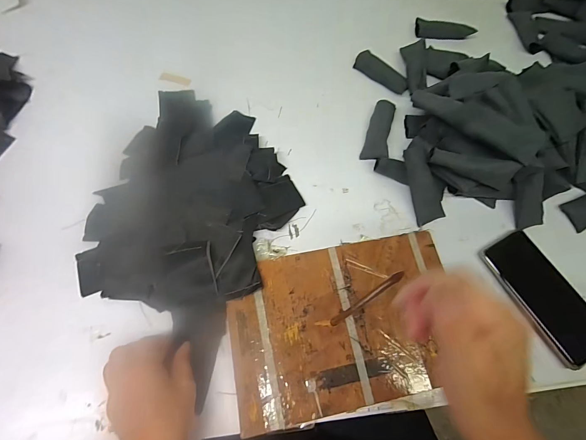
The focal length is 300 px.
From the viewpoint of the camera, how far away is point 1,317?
0.355 meters

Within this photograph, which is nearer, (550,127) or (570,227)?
(550,127)

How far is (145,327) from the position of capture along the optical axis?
35.7 centimetres

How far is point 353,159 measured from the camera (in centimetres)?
45.2

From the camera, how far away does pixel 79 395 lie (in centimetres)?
33.1

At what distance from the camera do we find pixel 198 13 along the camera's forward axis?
1.826ft

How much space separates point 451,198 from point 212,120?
371mm

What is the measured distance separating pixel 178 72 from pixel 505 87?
0.485m

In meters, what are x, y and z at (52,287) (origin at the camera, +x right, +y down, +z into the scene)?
(-0.285, 0.079, 0.367)

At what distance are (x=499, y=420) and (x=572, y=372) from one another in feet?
0.940

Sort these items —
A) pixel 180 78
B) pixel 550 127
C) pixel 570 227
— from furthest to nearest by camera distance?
pixel 180 78, pixel 570 227, pixel 550 127

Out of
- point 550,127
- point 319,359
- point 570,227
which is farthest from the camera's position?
point 570,227

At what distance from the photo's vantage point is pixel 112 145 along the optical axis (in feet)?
1.480

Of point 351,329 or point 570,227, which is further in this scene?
point 570,227

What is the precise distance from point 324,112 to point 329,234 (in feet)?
0.674

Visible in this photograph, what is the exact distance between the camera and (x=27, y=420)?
0.321 metres

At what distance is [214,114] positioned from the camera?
18.53 inches

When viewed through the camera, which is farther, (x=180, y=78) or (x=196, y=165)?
(x=180, y=78)

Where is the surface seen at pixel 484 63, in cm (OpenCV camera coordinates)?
(27.9, -22.7, 43.6)

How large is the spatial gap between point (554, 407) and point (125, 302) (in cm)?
138.5

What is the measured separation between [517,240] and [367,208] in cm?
20.6

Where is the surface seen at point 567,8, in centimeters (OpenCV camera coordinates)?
(53.3, -40.9, 57.6)

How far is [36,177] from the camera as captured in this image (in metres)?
0.428
